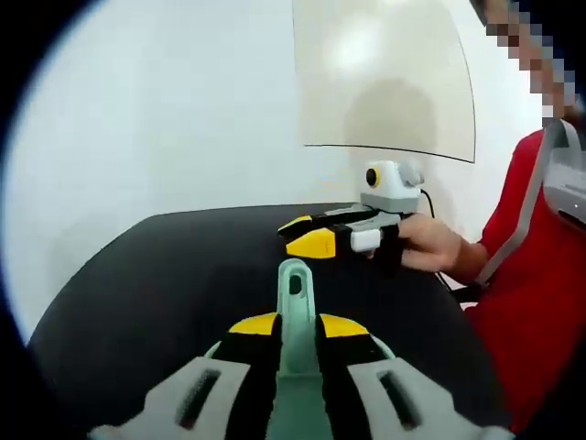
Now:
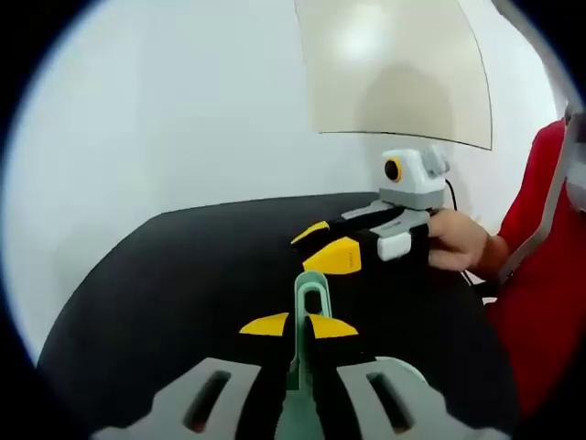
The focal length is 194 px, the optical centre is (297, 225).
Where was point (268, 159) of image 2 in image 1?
[258, 167]
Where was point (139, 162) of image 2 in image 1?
[135, 163]
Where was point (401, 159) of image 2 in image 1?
[380, 167]
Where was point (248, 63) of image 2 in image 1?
[245, 76]
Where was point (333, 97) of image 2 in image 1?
[321, 112]
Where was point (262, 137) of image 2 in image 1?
[253, 146]
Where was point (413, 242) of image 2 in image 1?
[383, 239]
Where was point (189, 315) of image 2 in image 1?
[178, 304]
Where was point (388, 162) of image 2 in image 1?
[369, 170]
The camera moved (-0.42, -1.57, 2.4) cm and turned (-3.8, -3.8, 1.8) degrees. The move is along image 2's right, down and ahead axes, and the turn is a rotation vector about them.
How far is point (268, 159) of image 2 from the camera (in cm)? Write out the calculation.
Match in image 1: (258, 167)
Lens distortion: small
With the camera's turn undone = (258, 167) rotated by (3.8, 3.8, -1.8) degrees = (269, 155)
Parallax in y = 155 - 159 = -4 px, too small to triangulate
Depth ≈ 43.5 cm
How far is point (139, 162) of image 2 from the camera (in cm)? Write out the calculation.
Match in image 1: (135, 163)
Lens distortion: too large to triangulate
Depth ≈ 42.9 cm
